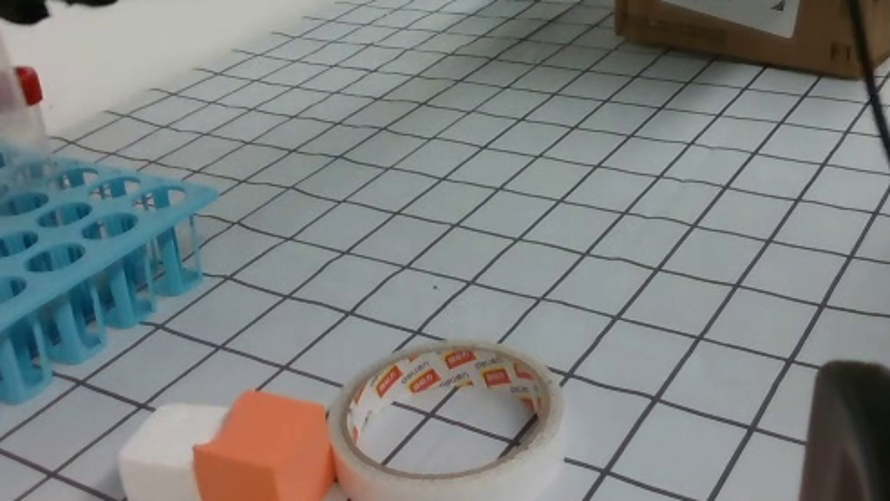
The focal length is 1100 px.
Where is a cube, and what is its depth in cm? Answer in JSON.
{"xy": [265, 471], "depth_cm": 37.6}
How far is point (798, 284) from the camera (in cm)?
51.8
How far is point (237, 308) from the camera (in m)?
0.543
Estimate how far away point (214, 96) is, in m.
0.846
